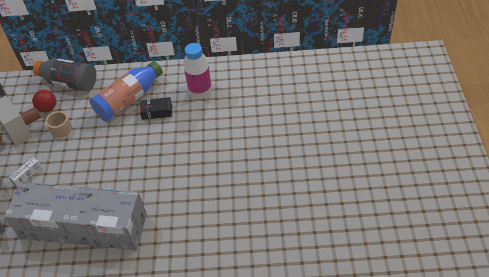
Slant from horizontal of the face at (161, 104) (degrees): 0°
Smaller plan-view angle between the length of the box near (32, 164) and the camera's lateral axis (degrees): 53°
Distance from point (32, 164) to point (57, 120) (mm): 111 mm
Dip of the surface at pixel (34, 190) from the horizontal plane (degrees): 0°
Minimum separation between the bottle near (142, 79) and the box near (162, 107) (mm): 10 mm
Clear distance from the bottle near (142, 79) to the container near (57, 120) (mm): 46 mm
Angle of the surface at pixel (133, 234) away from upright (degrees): 0°
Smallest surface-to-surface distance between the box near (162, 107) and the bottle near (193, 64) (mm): 39 mm
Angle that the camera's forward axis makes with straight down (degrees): 39°
